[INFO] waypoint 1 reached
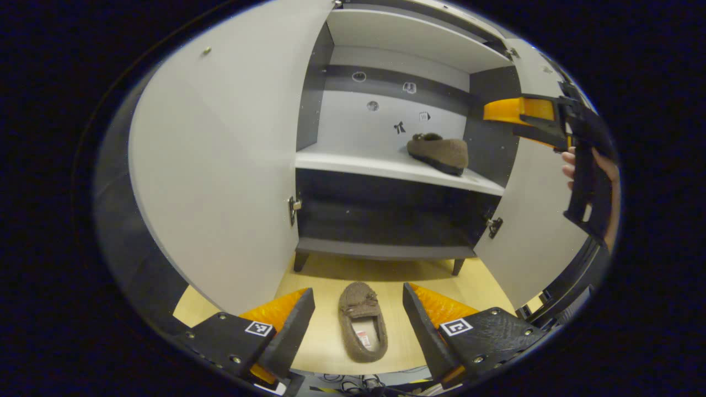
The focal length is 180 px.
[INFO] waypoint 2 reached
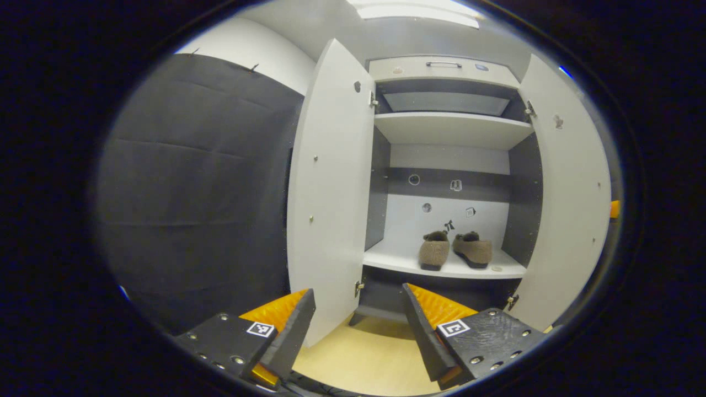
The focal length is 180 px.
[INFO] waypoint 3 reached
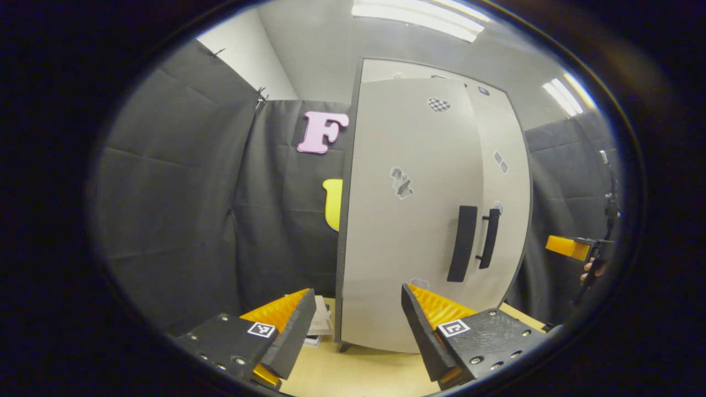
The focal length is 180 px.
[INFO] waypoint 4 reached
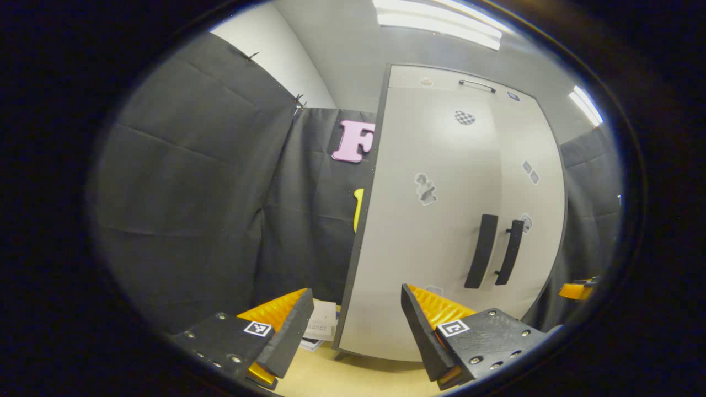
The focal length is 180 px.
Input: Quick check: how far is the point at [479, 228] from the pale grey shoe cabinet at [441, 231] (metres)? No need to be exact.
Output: The distance separating the point at [479, 228] and the pale grey shoe cabinet at [441, 231] is roughly 0.08 m.
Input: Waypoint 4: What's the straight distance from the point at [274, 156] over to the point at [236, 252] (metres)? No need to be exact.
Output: The estimated distance from the point at [236, 252] to the point at [274, 156] is 0.70 m.
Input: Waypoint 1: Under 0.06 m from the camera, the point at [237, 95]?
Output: No
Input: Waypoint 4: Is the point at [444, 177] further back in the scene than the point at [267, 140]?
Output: No
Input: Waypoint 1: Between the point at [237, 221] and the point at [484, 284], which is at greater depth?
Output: Comparing how far the point at [237, 221] and the point at [484, 284] are from the camera, the farther is the point at [484, 284].
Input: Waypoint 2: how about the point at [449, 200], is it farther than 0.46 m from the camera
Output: Yes
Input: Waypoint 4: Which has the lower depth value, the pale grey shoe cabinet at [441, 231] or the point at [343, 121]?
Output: Of the pale grey shoe cabinet at [441, 231] and the point at [343, 121], the shallower in depth is the pale grey shoe cabinet at [441, 231].
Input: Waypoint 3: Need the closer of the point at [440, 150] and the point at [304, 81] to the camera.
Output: Of the two, the point at [440, 150] and the point at [304, 81], the one nearest the camera is the point at [440, 150].
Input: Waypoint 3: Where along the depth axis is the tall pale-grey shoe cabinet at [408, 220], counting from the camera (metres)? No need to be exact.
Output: In camera coordinates, the tall pale-grey shoe cabinet at [408, 220] has a depth of 0.33 m.
